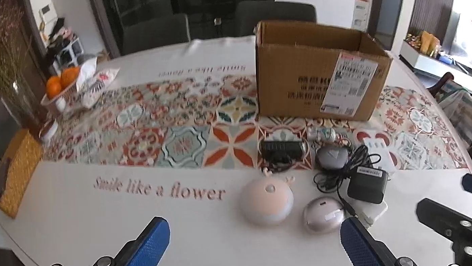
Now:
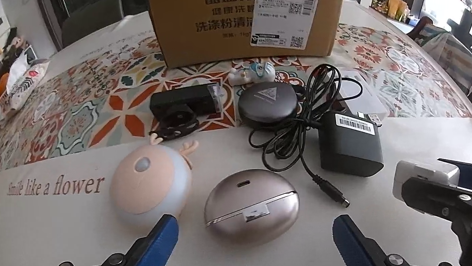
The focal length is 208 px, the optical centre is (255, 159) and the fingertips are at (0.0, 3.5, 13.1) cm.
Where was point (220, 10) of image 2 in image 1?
[306, 87]
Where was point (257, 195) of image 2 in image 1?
[329, 209]
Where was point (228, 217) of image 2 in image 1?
[316, 220]
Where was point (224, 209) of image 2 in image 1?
[314, 216]
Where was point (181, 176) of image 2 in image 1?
[291, 197]
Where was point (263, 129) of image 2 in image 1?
[323, 172]
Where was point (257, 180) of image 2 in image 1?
[328, 202]
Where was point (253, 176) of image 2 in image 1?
[326, 199]
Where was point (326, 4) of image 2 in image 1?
[372, 90]
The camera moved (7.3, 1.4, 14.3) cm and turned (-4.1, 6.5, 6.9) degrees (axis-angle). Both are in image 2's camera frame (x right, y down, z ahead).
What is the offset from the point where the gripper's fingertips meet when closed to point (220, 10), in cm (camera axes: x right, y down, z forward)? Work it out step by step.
Same point in image 1: (306, 87)
Lens distortion: too large to triangulate
Estimated depth ≈ 19.1 cm
Right of the camera ≈ -3.9 cm
Down from the camera ≈ -16.9 cm
From the fingertips = (right, down, depth) - fingertips = (-3.9, -16.9, 19.1) - (0.0, 3.5, 13.1) = (-3.9, -20.4, 6.0) cm
Between the fingers? no
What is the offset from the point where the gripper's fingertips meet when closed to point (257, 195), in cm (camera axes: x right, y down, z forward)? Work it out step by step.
Same point in image 1: (329, 209)
Lens distortion: too large to triangulate
Estimated depth ≈ 12.6 cm
Right of the camera = (x - centre x) × depth / focal length = (257 - 255) × 12.6 / 208 = 0.1 cm
Down from the camera = (y - centre y) × depth / focal length = (195 - 159) × 12.6 / 208 = 2.2 cm
From the fingertips = (right, down, depth) - fingertips = (0.1, 2.2, 12.6) - (0.0, 3.5, 13.1) = (0.1, -1.3, -0.5) cm
Between the fingers? maybe
